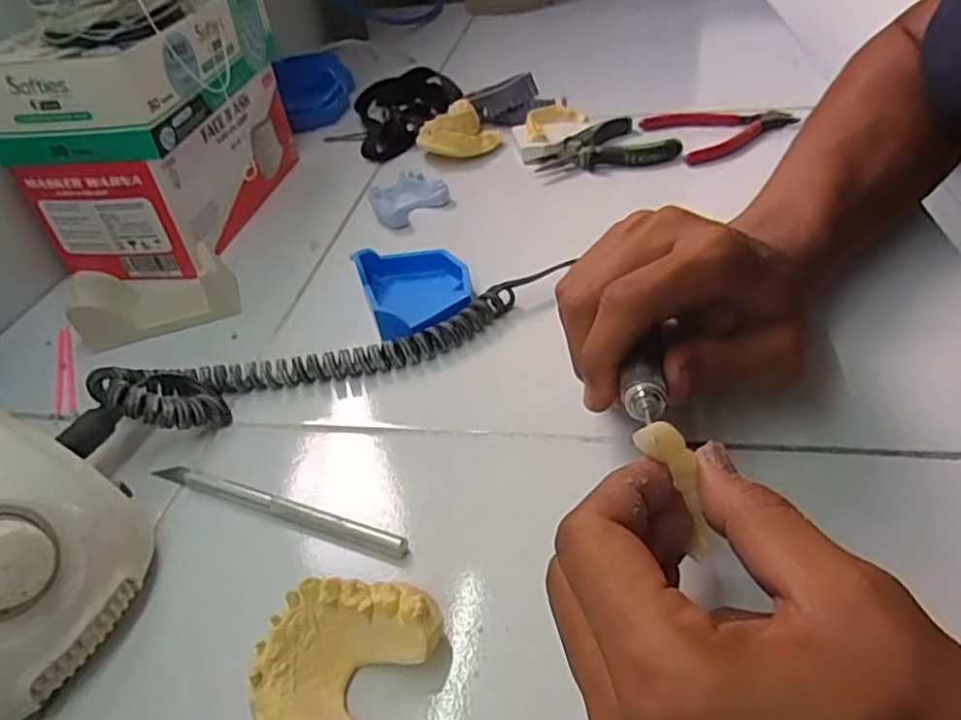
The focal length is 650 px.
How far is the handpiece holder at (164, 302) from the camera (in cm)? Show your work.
Edges: (67, 318), (235, 275)
True span parallel to the image plane ≈ 11.3 cm
Span in pixels = √((235 - 67)² + (318 - 275)²) = 173 px
Depth = focal length × true span / span in pixels = 650 × 11.3 / 173 = 42.5 cm
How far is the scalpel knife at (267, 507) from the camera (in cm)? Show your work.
Edges: (158, 469), (409, 553)
True span parallel to the image plane ≈ 11.7 cm
Span in pixels = √((409 - 158)² + (553 - 469)²) = 265 px
Depth = focal length × true span / span in pixels = 650 × 11.7 / 265 = 28.7 cm
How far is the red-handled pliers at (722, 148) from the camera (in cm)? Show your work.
Edges: (637, 122), (800, 120)
True span parallel to the image plane ≈ 13.7 cm
Span in pixels = √((800 - 637)² + (122 - 120)²) = 163 px
Depth = focal length × true span / span in pixels = 650 × 13.7 / 163 = 54.6 cm
